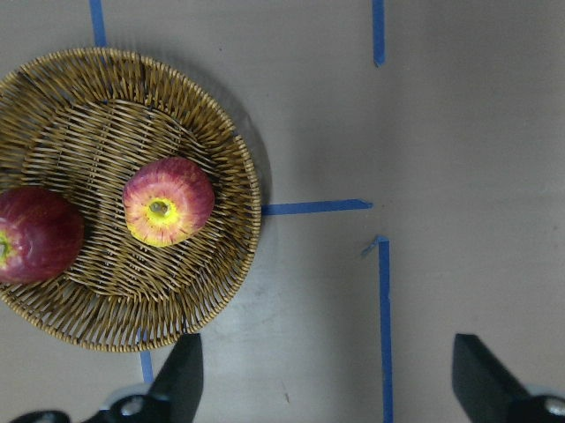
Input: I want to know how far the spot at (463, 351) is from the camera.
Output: 5.4 inches.
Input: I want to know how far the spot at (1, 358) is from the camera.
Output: 14.5 inches.
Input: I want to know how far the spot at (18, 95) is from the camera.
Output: 12.7 inches.
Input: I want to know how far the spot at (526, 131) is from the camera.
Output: 12.8 inches.
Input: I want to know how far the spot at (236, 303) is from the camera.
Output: 13.7 inches.
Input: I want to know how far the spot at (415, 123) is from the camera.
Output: 12.8 inches.
